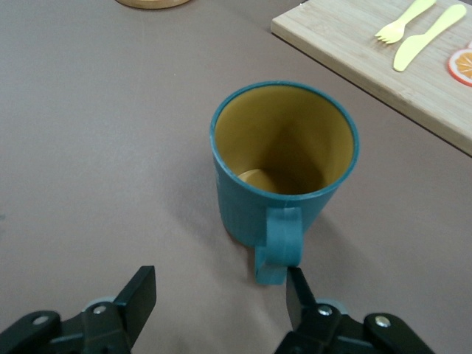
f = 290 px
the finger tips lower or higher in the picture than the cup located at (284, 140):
Lower.
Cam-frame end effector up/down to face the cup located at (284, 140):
Up.
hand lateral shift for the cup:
1.7 inches right.
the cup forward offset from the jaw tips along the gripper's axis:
2.1 inches.
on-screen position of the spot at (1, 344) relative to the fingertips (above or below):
Below.
